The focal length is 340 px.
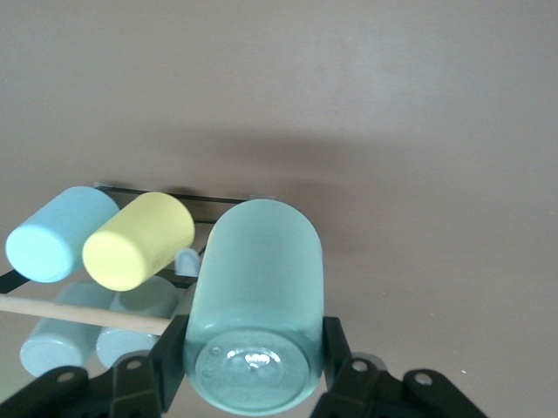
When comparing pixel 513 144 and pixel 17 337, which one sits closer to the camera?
pixel 513 144

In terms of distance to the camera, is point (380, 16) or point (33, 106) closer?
point (380, 16)

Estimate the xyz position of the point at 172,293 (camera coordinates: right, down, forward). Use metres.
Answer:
(-0.119, 0.090, 0.367)

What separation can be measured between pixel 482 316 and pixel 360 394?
0.411m

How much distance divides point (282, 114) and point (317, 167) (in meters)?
0.073

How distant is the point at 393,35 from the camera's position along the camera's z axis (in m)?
0.344

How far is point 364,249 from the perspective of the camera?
1.375ft

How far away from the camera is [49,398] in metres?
0.097

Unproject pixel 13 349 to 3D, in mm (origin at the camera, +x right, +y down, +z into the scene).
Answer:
(-437, 228, 546)

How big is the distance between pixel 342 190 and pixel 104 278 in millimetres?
263

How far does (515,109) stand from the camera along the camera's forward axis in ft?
1.149

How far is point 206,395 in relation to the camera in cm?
13.3

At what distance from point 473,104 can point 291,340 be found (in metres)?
0.345

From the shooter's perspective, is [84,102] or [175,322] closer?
[175,322]

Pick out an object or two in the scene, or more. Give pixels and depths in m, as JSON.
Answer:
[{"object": "pale mint green cup", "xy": [254, 305], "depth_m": 0.124}]

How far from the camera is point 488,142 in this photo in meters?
0.364

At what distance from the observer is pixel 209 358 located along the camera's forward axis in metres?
0.125

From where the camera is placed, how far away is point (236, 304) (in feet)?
0.409
